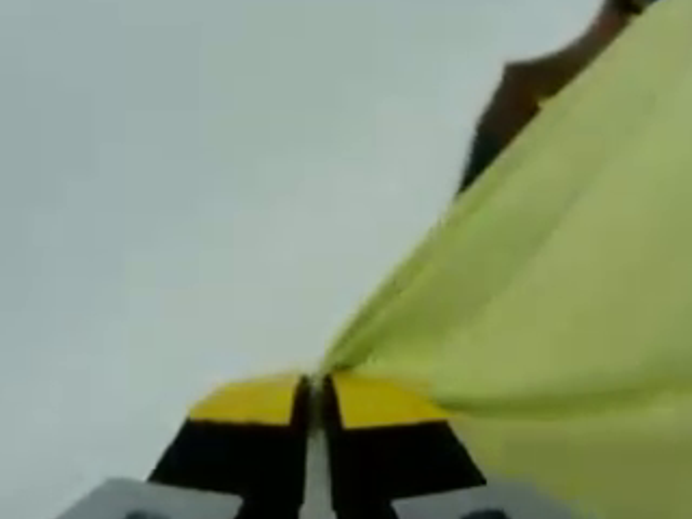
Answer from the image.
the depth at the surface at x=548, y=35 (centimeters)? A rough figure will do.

18 cm

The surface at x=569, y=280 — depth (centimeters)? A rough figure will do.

13 cm

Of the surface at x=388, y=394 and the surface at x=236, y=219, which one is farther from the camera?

The surface at x=236, y=219

